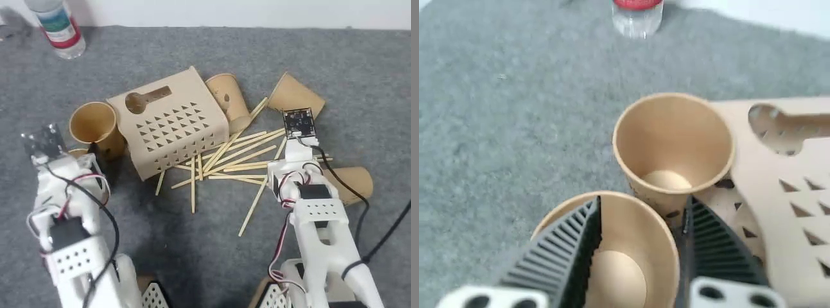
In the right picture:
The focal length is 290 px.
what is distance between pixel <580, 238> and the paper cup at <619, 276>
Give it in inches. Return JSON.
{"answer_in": 4.0}

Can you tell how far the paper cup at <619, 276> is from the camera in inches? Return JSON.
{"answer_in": 7.3}

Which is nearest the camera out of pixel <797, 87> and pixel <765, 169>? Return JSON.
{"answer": "pixel <765, 169>"}

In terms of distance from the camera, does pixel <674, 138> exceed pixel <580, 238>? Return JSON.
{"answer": true}

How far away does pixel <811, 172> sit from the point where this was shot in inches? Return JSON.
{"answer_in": 6.3}

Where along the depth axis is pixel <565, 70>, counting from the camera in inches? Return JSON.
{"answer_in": 12.0}

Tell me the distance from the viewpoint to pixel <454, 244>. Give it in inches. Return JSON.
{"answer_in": 8.1}

